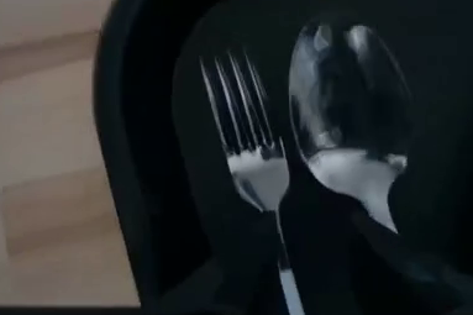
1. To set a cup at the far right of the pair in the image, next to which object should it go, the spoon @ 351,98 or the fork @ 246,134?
The spoon
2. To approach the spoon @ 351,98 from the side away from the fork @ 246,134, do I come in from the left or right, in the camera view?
Right
